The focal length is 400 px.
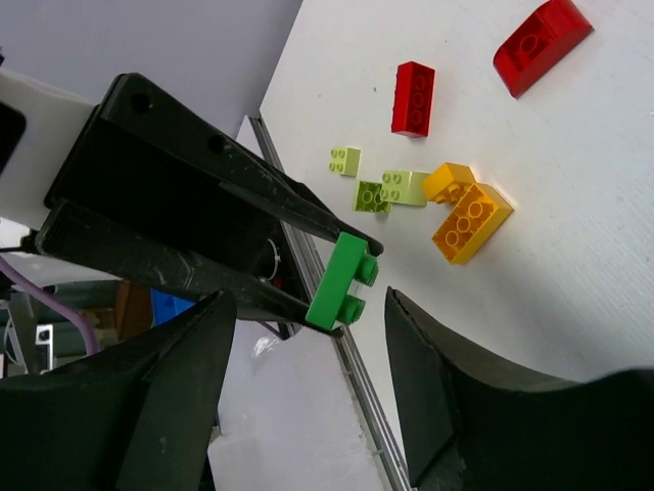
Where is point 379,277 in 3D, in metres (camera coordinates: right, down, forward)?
(0.058, 0.029, 0.448)

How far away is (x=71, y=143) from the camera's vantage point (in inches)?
6.55

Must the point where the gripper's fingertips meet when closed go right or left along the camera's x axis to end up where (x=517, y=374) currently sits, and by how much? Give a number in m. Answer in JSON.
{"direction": "right", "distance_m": 0.040}

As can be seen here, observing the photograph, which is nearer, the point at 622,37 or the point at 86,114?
the point at 86,114

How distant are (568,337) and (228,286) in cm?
24.4

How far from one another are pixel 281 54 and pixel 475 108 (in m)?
0.459

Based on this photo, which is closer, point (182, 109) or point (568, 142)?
point (182, 109)

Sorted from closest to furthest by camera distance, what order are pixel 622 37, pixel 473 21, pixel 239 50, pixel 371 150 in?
pixel 622 37 → pixel 473 21 → pixel 371 150 → pixel 239 50

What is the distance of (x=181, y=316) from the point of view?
10.9 cm

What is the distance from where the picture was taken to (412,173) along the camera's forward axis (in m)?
0.384

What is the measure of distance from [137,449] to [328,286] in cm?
7.4

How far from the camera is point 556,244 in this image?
287 mm

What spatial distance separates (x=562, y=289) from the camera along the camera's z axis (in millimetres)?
284

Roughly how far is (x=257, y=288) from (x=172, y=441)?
0.083 metres

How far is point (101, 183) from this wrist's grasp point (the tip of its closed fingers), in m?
0.099

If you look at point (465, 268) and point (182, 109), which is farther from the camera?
point (465, 268)

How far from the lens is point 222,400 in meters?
0.870

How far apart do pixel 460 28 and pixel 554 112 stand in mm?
130

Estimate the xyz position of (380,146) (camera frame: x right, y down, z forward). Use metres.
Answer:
(0.059, -0.117, 0.446)

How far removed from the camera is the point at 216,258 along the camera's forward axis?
0.205 metres

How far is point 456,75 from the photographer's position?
14.24 inches

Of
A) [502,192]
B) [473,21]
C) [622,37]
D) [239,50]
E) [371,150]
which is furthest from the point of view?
[239,50]

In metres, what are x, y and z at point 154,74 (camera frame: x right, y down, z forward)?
(-0.283, -0.290, 0.650)

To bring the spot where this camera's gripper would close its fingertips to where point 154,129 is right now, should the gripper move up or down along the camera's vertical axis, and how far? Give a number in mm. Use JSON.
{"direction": "up", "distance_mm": 65}

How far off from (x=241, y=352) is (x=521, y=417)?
2.529 feet

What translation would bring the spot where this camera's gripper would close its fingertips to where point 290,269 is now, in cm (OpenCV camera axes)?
(-4.9, 1.1, 45.6)

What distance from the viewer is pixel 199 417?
0.344ft
